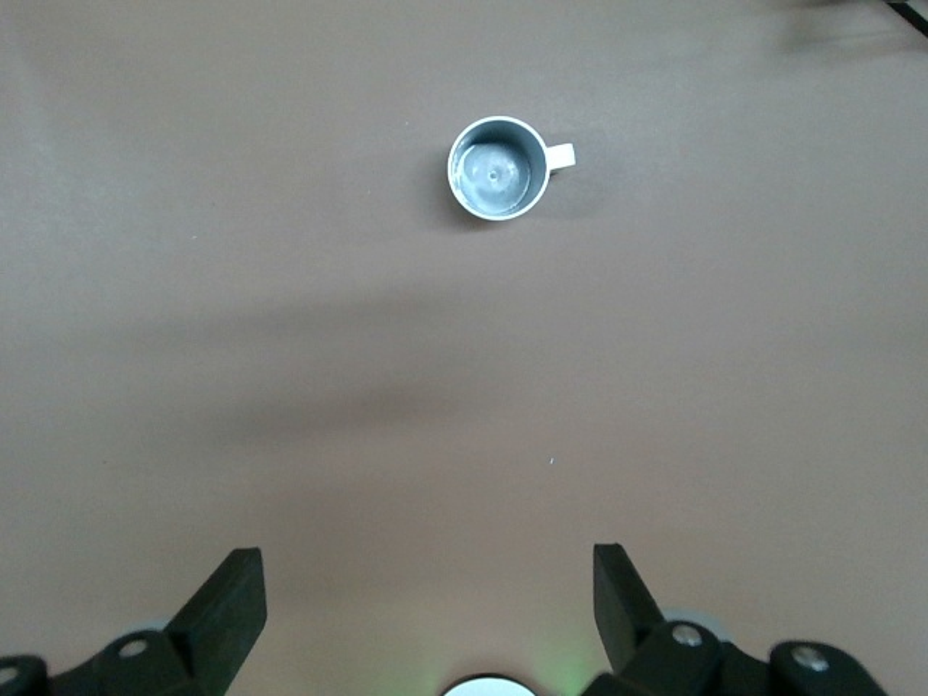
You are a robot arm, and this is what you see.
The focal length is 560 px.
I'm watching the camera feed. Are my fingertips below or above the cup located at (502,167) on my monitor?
Below.
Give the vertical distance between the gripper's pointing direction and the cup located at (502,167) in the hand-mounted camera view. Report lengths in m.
Up by 0.192 meters.
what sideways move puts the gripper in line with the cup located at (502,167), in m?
Right by 0.048 meters.
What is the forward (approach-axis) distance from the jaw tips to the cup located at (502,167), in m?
Approximately 0.404 meters.
